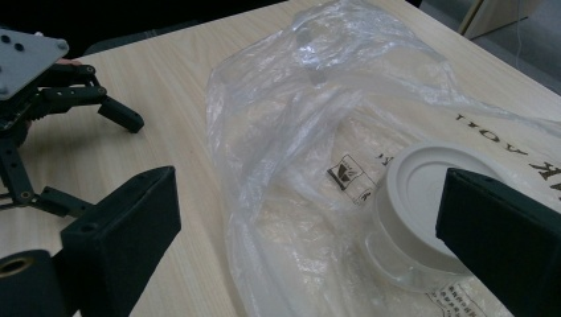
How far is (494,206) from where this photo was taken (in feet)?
0.238

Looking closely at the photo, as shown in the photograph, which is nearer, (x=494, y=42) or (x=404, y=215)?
(x=404, y=215)

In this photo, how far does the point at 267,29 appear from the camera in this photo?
410 millimetres

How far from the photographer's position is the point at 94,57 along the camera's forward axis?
372 millimetres

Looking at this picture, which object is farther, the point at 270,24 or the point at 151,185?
the point at 270,24

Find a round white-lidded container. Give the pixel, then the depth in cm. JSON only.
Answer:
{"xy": [426, 198], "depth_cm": 16.9}

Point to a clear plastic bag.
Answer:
(311, 152)

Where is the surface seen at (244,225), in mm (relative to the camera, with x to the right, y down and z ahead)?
(-24, 45, 195)

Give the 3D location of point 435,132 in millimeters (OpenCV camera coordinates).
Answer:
(160, -26, 294)

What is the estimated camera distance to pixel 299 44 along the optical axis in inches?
6.95

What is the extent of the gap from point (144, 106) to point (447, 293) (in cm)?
33.8

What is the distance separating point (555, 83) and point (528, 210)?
1.685 meters

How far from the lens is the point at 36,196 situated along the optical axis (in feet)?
0.688

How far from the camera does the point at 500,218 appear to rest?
0.071 m

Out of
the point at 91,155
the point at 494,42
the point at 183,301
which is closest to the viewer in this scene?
the point at 183,301

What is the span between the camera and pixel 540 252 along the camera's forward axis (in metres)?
0.062

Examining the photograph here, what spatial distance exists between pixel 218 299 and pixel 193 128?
0.563 ft

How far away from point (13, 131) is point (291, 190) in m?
0.218

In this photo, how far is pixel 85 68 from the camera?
0.264 metres
